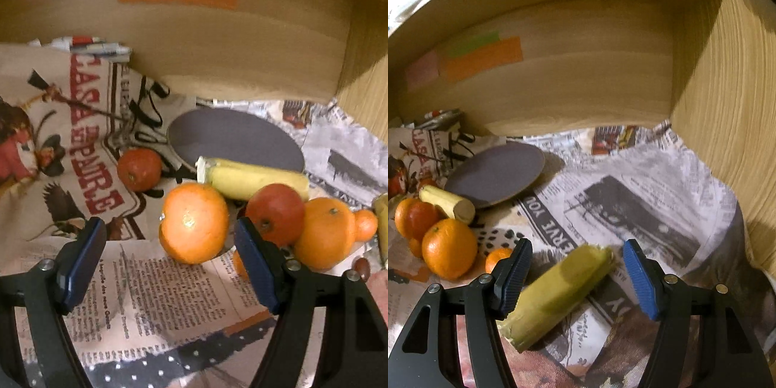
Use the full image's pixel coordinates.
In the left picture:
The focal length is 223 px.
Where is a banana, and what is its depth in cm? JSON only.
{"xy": [253, 177], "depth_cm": 17.8}
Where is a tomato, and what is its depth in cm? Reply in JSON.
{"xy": [277, 213], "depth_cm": 13.9}
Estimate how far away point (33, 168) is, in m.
0.230
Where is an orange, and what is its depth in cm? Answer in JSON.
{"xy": [194, 232], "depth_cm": 13.9}
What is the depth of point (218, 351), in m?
0.101
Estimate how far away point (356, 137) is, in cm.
37.3
